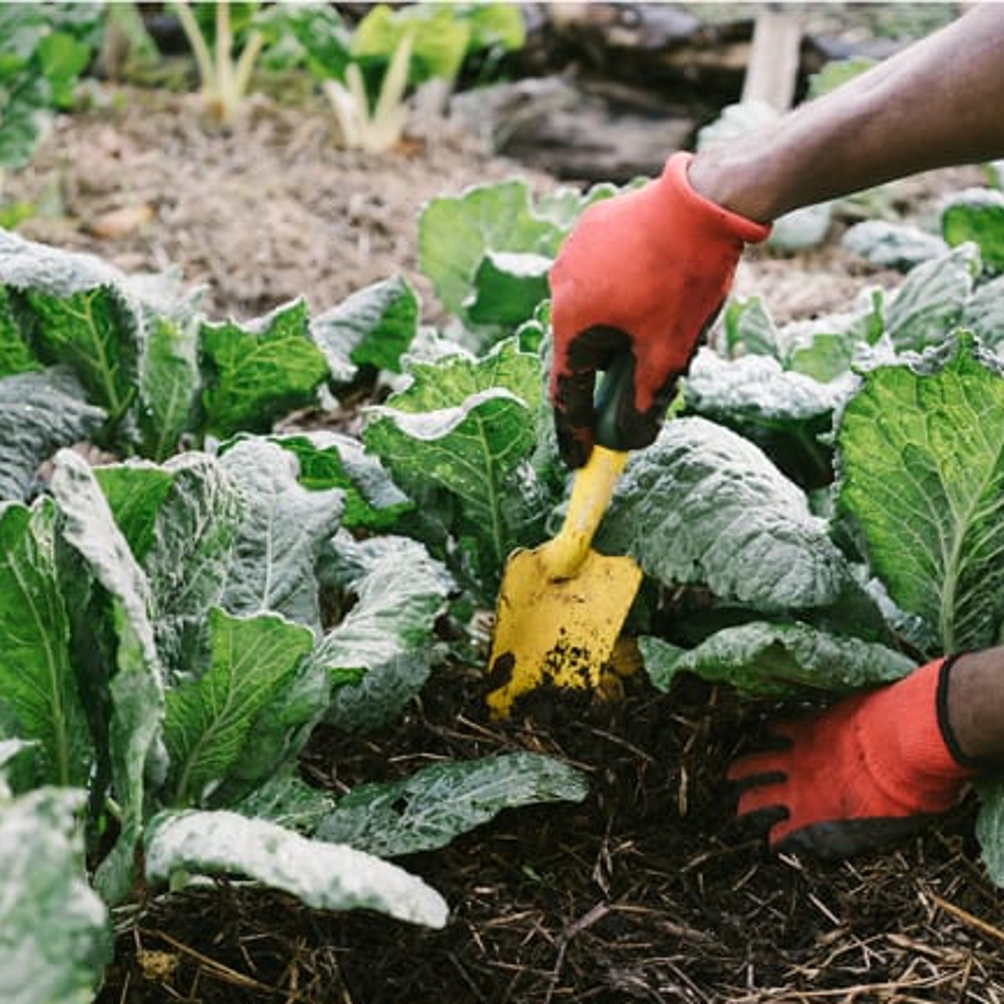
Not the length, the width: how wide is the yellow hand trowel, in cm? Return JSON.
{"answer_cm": 7.4}
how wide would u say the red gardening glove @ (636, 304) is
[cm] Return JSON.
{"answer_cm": 9.2}
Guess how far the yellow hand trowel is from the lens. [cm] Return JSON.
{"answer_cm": 113.7}
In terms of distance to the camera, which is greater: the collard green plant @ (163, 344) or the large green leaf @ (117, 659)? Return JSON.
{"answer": "collard green plant"}
